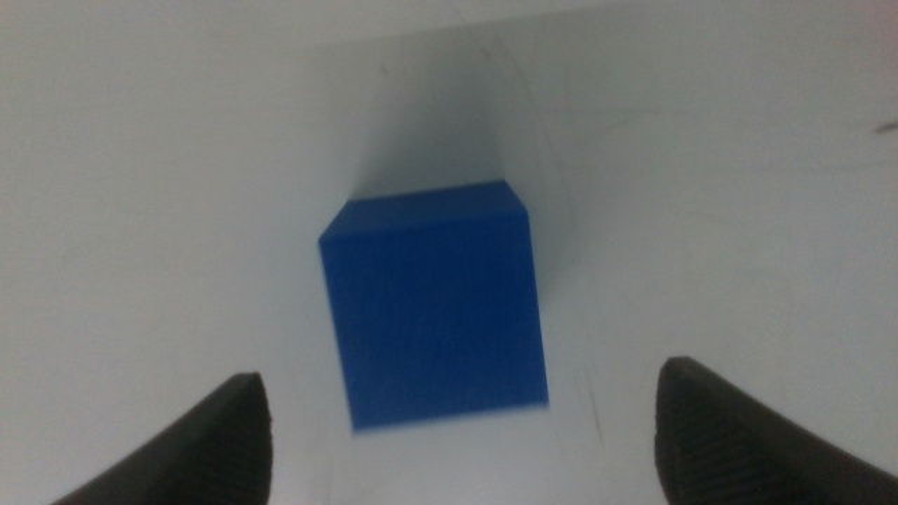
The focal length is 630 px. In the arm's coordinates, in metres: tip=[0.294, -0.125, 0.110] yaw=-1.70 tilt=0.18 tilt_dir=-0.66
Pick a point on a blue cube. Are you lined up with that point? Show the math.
Blue cube: at (437, 309)
Where the gripper would land: (454, 361)
Offset right in the image ≈ -0.004 m
Offset up in the image ≈ 0.013 m
Image right, in the arm's axes = (cos(yaw), sin(yaw)) = (cos(-1.70), sin(-1.70)) = (-0.129, -0.992)
Image up, in the arm's axes = (-sin(yaw), cos(yaw)) = (0.992, -0.129)
Move = offset right · image right + offset up · image up = -0.004 · (-0.129, -0.992) + 0.013 · (0.992, -0.129) = (0.013, 0.002) m
New position = tip + move = (0.294, -0.125) + (0.013, 0.002) = (0.307, -0.123) m
Length of the move = √(0.013² + 0.002²) = 0.013 m
Lined up (within 0.02 m)? 0.013 < 0.02, so yes
